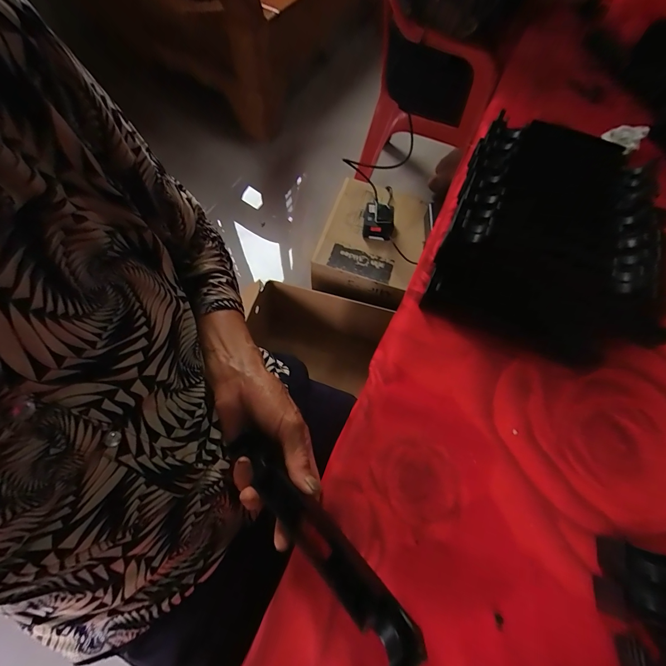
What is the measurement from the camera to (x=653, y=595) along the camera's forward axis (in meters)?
0.263

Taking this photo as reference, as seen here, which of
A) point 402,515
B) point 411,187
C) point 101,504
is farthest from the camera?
point 411,187

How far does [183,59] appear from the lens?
1.127m

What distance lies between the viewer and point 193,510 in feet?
0.892

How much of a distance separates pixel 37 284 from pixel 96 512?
0.169 m

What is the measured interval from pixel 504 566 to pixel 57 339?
14.83 inches

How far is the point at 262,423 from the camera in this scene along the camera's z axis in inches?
10.60

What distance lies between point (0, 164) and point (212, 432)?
231 mm

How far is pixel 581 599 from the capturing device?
270mm

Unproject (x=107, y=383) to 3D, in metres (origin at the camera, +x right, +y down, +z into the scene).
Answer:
(-0.160, 0.036, 0.228)

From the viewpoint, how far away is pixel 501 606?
0.263 meters

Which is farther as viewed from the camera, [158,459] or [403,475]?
[403,475]

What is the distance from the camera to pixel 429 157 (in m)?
1.158

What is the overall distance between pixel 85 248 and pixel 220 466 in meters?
0.200

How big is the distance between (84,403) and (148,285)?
3.64 inches

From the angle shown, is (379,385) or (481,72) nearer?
(379,385)

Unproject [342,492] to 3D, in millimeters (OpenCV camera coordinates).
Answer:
(9, 147, 295)

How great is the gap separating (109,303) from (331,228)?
69.1cm

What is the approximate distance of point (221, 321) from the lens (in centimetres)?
32.3

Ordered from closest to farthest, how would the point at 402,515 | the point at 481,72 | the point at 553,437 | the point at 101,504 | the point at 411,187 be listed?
the point at 101,504 < the point at 402,515 < the point at 553,437 < the point at 481,72 < the point at 411,187

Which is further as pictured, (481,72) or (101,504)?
(481,72)

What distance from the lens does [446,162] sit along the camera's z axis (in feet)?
3.680

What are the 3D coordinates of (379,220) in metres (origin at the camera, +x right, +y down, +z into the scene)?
(0.116, -0.281, 0.800)
